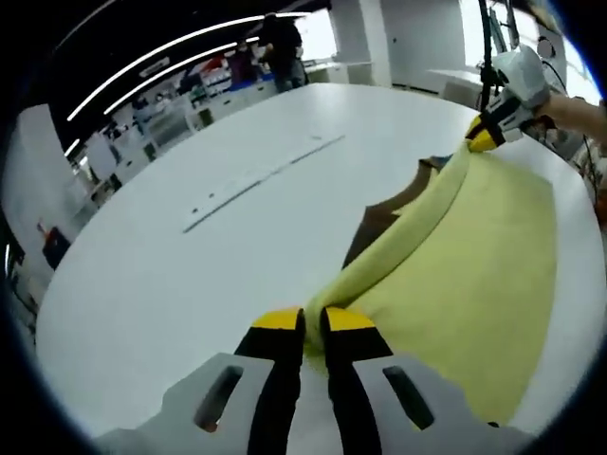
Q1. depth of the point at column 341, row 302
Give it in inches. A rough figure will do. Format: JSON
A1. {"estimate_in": 5}

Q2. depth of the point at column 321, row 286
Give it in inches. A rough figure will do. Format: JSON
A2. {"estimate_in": 6}

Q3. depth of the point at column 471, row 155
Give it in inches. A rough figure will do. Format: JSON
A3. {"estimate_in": 8}

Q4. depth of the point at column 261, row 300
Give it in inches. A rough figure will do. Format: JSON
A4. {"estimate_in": 6}

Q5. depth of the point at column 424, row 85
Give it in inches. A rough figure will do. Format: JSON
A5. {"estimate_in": 127}

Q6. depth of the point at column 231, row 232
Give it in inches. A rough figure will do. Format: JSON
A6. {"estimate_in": 8}

